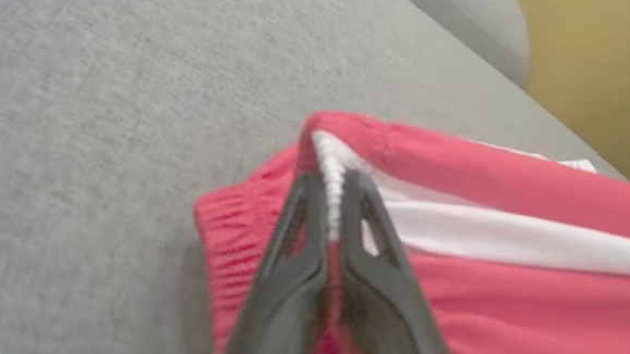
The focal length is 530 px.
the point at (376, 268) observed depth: 3.2 inches
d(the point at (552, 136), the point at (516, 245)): 12.4 inches
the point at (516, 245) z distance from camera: 5.0 inches
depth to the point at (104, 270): 5.3 inches
